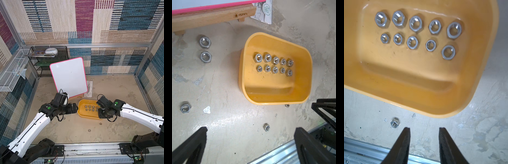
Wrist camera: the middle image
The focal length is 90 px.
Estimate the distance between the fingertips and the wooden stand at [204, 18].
Approximately 198 mm.
